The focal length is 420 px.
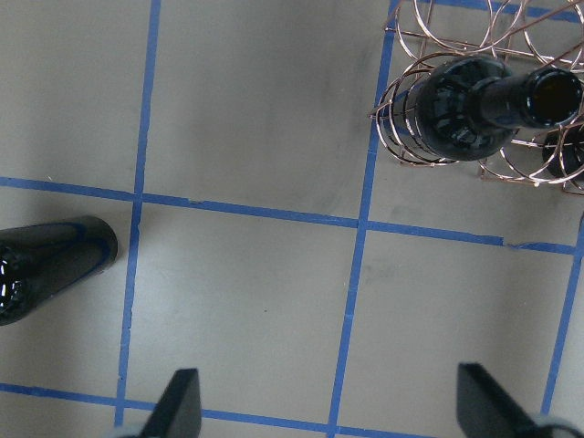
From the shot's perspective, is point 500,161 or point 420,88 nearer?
point 420,88

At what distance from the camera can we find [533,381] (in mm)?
473

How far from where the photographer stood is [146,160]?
45.1 centimetres

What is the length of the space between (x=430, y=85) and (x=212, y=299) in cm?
31.6

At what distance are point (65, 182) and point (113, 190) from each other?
0.175ft

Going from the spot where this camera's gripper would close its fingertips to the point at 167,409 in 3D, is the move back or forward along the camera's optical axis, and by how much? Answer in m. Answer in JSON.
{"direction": "back", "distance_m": 0.043}

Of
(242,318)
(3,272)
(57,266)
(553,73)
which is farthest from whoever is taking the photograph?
(242,318)

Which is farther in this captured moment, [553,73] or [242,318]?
[242,318]

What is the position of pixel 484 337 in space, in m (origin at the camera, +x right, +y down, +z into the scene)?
(0.209, 0.134, 0.468)

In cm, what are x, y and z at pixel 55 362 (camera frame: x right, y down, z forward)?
(-27.6, 16.7, 47.9)

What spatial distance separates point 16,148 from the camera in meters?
0.452

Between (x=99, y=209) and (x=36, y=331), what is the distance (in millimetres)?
160

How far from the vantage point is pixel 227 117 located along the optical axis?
0.445 m

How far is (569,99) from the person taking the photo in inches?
7.80

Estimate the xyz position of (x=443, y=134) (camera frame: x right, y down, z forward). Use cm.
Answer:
(9.8, -5.5, 28.2)

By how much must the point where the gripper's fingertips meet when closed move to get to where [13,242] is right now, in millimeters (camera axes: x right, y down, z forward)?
(-225, -41, 157)

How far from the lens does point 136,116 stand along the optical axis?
0.446m

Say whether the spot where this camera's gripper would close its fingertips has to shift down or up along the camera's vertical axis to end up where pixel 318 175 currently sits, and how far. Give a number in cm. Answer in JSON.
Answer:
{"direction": "up", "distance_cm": 10.4}

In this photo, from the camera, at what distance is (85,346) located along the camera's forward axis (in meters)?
0.476

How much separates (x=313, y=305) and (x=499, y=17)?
359 millimetres

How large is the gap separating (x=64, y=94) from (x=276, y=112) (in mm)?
225

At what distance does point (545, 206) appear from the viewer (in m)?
0.451

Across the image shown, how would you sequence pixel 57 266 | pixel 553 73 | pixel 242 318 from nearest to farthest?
pixel 553 73, pixel 57 266, pixel 242 318

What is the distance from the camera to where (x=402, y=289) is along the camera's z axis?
463 mm

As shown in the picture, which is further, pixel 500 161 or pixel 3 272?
pixel 500 161

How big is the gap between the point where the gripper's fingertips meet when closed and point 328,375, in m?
0.339

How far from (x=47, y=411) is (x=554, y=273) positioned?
0.593 meters
